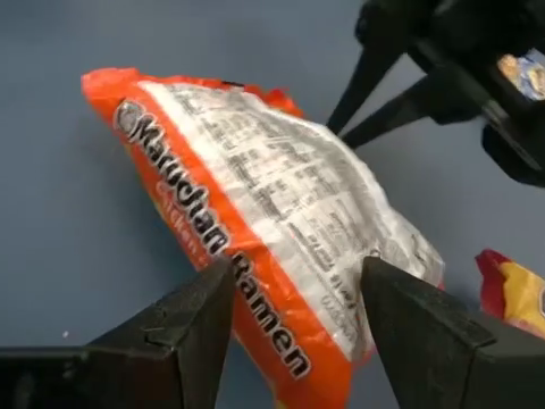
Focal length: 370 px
* **the spot at (384, 97) depth from viewpoint:** 0.271 m
* **the spot at (394, 378) range from camera:** 0.086 m
* **greater camera distance (the spot at (225, 261), the spot at (128, 82)):** the spot at (128, 82)
* **point-to-point distance the spot at (225, 261)–the spot at (75, 383):** 0.065 m
* **front-most of the spot at (75, 383), the spot at (110, 308):** the spot at (75, 383)
